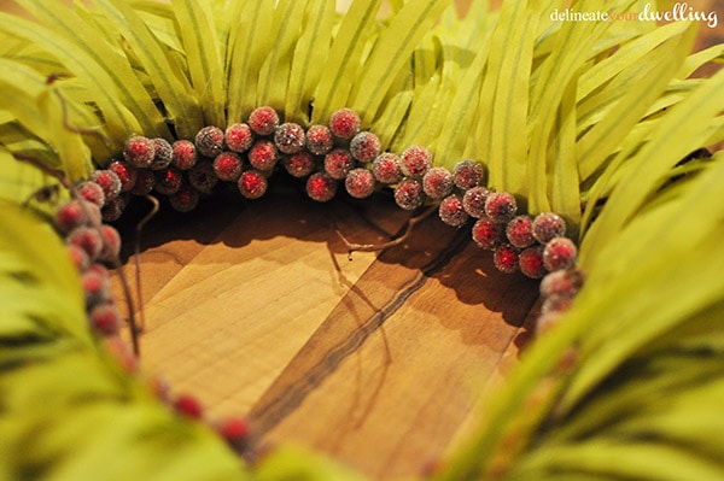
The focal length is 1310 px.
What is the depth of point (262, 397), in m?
0.439
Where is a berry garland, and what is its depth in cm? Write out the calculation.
Pixel: (322, 186)
Edge pixels: (58, 211), (558, 215)
Apparent span = √((558 − 58)² + (215 − 211)²) = 500 px
True span ≈ 18.6 cm
Distance from the camera = focal length × true span ÷ apparent span = 1310 × 18.6 ÷ 500 = 48.7 cm
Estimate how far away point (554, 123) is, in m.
0.471
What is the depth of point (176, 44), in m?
0.504
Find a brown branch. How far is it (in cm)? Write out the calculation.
Pixel: (390, 242)
Edge pixels: (348, 250), (437, 209)
Apparent span = √((437 − 348)² + (250 − 209)²) = 98 px
True span ≈ 3.7 cm
Distance from the camera = focal length × true span ÷ apparent span = 1310 × 3.7 ÷ 98 = 49.5 cm
